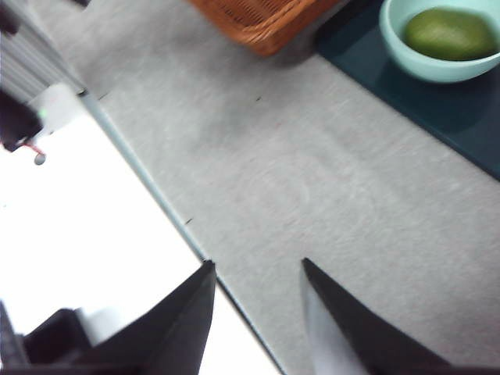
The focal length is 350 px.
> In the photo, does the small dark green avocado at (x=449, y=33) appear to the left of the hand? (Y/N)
N
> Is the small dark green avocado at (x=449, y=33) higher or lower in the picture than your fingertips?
In the picture, the small dark green avocado at (x=449, y=33) appears higher than the fingertips.
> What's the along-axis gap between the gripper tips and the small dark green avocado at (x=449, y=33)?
Moving straight along its axis, the tool tip reaches the level of the small dark green avocado at (x=449, y=33) after 9.0 in.
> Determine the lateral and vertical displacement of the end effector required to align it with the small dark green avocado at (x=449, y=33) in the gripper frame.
The alignment correction needed for the small dark green avocado at (x=449, y=33) in the gripper's own frame is 6.6 in right and 3.4 in up.
